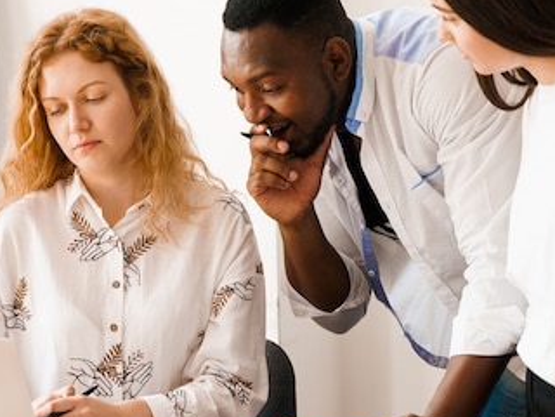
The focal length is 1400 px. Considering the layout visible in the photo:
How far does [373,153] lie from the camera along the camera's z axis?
2286 mm

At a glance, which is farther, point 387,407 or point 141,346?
point 387,407

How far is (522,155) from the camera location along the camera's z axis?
6.38 ft

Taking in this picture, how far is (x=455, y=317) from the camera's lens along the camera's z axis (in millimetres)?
2223

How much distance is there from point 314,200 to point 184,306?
0.95 ft

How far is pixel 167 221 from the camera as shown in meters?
2.45

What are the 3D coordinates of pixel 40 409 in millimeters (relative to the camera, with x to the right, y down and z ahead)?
(-357, 303, 2101)

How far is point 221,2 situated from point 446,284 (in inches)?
44.5

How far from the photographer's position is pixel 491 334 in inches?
78.7

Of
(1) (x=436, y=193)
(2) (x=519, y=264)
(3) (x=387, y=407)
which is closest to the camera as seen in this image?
(2) (x=519, y=264)

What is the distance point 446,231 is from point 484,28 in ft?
1.85

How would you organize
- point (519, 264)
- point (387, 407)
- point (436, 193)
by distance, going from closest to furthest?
1. point (519, 264)
2. point (436, 193)
3. point (387, 407)

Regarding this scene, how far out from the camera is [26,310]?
2.44m

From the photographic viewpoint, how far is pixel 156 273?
2428mm

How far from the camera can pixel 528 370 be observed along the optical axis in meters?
1.91

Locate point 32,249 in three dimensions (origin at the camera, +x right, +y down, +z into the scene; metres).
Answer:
(-0.43, 0.07, 2.45)

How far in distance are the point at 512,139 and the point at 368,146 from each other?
256 millimetres

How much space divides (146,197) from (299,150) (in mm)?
338

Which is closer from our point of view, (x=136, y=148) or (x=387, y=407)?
(x=136, y=148)

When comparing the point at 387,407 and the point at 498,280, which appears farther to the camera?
the point at 387,407

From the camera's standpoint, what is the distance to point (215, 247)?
2440 millimetres

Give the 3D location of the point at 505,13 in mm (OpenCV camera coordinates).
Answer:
(284, -244, 1767)

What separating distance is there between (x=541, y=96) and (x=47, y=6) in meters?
1.85
